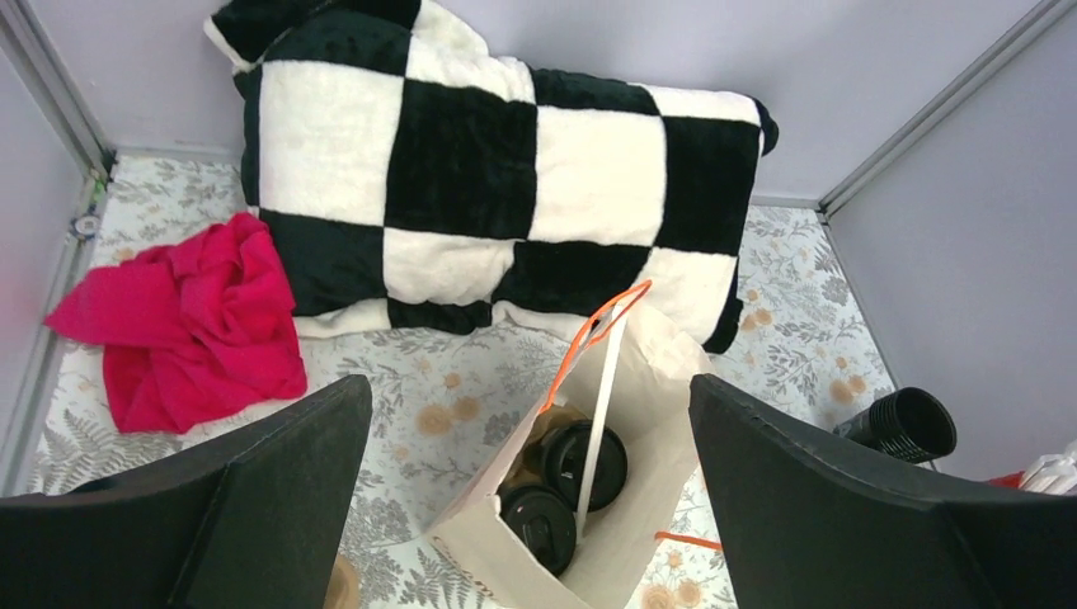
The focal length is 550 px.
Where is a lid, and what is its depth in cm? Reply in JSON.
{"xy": [536, 514], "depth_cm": 49.3}
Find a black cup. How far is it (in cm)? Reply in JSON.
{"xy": [903, 428], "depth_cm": 65.0}
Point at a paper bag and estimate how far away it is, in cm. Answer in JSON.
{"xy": [659, 355], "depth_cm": 48.2}
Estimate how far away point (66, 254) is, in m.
0.630
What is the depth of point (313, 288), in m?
0.594
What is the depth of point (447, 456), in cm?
62.3
